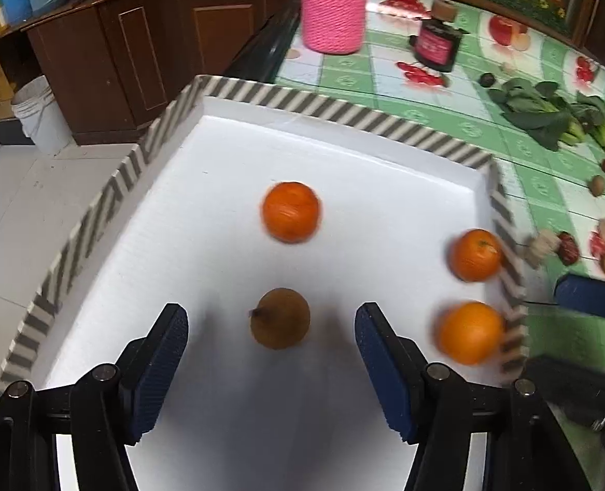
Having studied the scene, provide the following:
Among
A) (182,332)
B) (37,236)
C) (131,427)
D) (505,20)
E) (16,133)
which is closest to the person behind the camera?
(131,427)

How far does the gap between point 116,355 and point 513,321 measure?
20.1 cm

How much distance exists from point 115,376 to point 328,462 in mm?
103

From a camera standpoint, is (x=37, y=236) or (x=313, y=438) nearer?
(x=313, y=438)

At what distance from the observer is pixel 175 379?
0.13 metres

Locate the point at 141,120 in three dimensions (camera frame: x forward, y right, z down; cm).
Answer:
(124.3, -72.8, -56.8)

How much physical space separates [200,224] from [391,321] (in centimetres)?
11.8

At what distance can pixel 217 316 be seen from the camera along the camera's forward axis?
0.494 ft

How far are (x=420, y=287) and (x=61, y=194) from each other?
59.86 inches

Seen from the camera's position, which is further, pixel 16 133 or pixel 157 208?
pixel 16 133

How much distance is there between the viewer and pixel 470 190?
0.713 ft

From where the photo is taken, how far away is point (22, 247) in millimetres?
972

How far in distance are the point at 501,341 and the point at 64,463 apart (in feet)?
0.75

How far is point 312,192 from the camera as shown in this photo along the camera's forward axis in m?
0.17

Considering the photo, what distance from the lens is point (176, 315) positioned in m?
0.10

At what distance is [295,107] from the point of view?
8.10 inches

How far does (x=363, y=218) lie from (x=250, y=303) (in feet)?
0.28

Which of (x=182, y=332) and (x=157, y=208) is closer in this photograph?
(x=182, y=332)

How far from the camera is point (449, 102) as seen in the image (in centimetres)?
29.2

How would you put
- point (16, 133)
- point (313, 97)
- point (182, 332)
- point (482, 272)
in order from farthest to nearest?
point (16, 133)
point (313, 97)
point (482, 272)
point (182, 332)

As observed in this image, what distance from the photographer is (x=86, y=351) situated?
0.416 feet

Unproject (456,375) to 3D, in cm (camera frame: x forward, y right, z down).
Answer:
(7.6, 4.3, 3.6)

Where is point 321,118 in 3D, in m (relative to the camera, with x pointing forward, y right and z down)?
(0.208, 0.014, -0.087)
